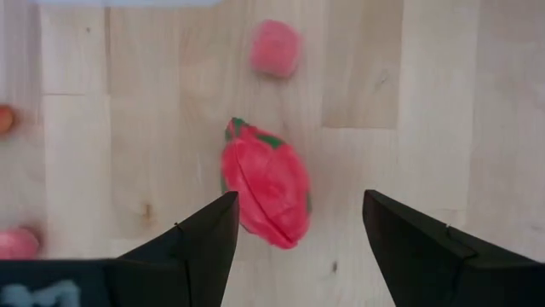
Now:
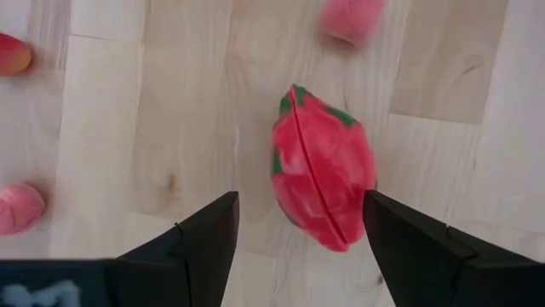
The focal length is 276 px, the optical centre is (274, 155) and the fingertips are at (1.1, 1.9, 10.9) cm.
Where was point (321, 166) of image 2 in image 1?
[257, 183]
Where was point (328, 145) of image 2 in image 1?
[262, 166]
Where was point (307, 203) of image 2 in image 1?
[253, 213]
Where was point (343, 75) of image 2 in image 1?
[279, 100]
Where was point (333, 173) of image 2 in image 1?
[268, 188]
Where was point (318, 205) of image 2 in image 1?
[260, 214]
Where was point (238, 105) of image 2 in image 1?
[195, 137]
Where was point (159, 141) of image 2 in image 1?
[133, 176]
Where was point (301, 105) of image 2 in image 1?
[239, 135]
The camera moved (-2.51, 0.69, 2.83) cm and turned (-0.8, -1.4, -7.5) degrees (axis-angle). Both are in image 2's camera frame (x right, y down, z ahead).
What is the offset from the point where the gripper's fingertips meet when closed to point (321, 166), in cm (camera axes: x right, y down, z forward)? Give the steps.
Match in image 1: (257, 183)
Lens distortion: small
Corrected for the turn = (257, 183) rotated by (0.8, 1.4, 7.5) degrees = (261, 177)
Parallax in x = 261 - 321 = -60 px
Pixels from centre = 261 - 274 = -13 px
Depth = (focal length · move right - pixels from centre · move ahead) / parallax = (276 · (-2.51) - (-13) · 2.83) / (-60) = (-692.76 - (-36.79)) / (-60) = -655.97 / (-60) = 10.9 cm
Right of the camera = (x - centre x) · depth / focal length = (321 - 274) · 10.9 / 276 = 1.9 cm
Down from the camera = (y - centre y) · depth / focal length = (166 - 155) · 10.9 / 276 = 0.4 cm
From the fingertips = (right, down, depth) - fingertips = (1.9, 0.4, 10.9) - (1.1, 1.9, 10.9) = (0.8, -1.5, 0.0) cm
Is that point where the fingertips would close? maybe
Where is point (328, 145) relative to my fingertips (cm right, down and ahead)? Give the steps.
Match in image 1: (262, 166)
Lens distortion: small
Corrected for the turn = (262, 166) rotated by (0.8, 1.4, 7.5) degrees = (268, 161)
Parallax in x = 268 - 328 = -60 px
Pixels from centre = 268 - 274 = -6 px
Depth = (focal length · move right - pixels from centre · move ahead) / parallax = (276 · (-2.51) - (-6) · 2.83) / (-60) = (-692.76 - (-16.98)) / (-60) = -675.78 / (-60) = 11.3 cm
Right of the camera = (x - centre x) · depth / focal length = (328 - 274) · 11.3 / 276 = 2.2 cm
Down from the camera = (y - centre y) · depth / focal length = (145 - 155) · 11.3 / 276 = -0.4 cm
From the fingertips = (right, down, depth) - fingertips = (2.2, -0.4, 11.3) - (1.1, 1.9, 10.9) = (1.1, -2.3, 0.4) cm
Is that point where the fingertips would close? no
